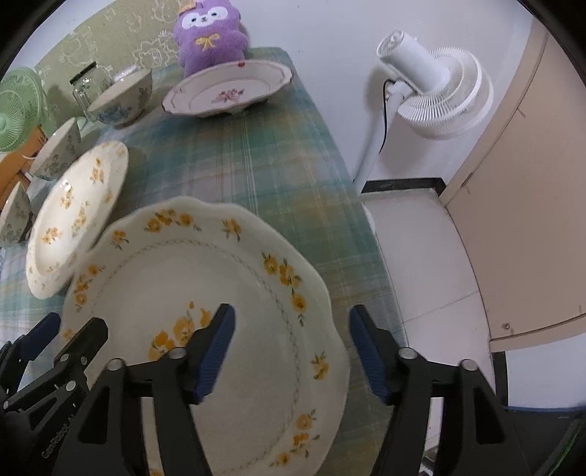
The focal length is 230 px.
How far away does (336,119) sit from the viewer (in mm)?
628

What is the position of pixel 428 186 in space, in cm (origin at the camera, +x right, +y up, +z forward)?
(75.9, 36.0, 105.1)

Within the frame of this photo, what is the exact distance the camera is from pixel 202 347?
7.6cm

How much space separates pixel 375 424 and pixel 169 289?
0.544ft

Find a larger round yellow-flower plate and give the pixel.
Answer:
[77,205]

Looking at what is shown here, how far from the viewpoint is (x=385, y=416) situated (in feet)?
0.36

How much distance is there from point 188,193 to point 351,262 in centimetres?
15.0

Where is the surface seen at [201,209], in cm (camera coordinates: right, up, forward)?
(-5.7, 2.6, 13.5)

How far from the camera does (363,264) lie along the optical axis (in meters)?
0.15

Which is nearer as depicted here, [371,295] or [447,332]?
[371,295]

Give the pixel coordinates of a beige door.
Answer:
(531, 205)

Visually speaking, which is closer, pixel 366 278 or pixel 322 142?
pixel 366 278

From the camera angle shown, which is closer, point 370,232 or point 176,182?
point 370,232

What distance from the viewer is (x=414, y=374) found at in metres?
0.06

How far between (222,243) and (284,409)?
0.10 m

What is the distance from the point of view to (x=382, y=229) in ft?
3.19

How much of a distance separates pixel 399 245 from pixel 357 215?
885 millimetres

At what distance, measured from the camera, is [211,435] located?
9.4 centimetres

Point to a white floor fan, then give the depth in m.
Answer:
(436, 95), 0.325 m

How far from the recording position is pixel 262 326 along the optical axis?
12.1cm
